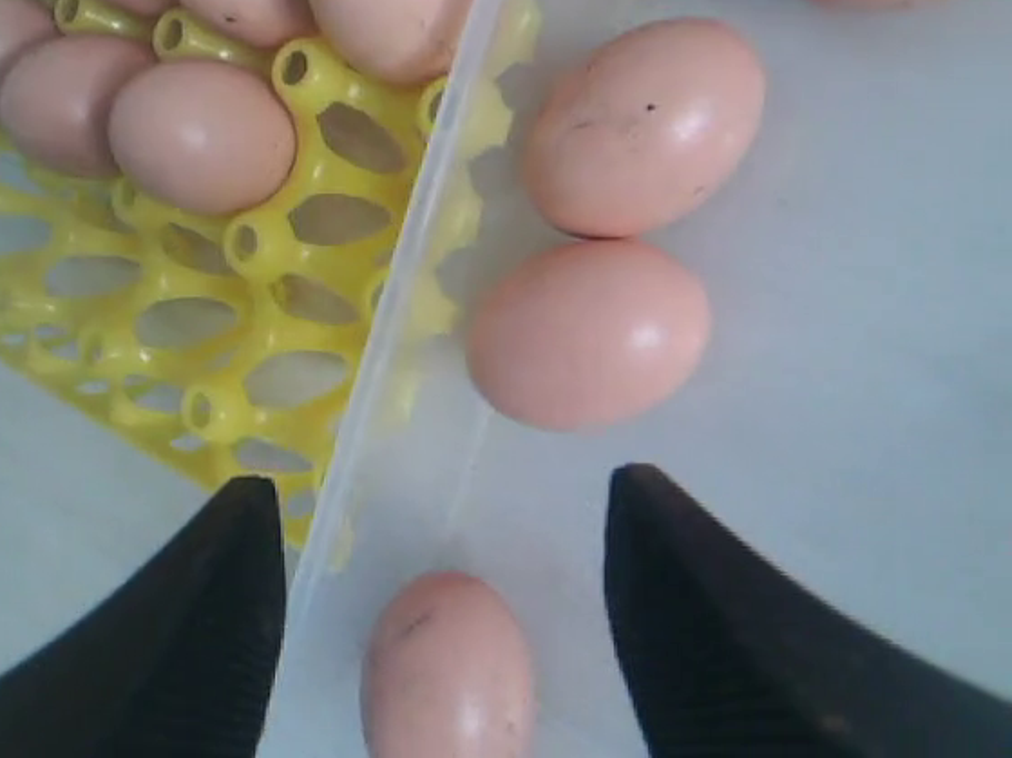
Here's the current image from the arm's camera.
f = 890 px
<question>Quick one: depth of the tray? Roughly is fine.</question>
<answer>28cm</answer>
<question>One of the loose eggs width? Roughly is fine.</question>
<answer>6cm</answer>
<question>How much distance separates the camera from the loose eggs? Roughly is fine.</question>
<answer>19cm</answer>
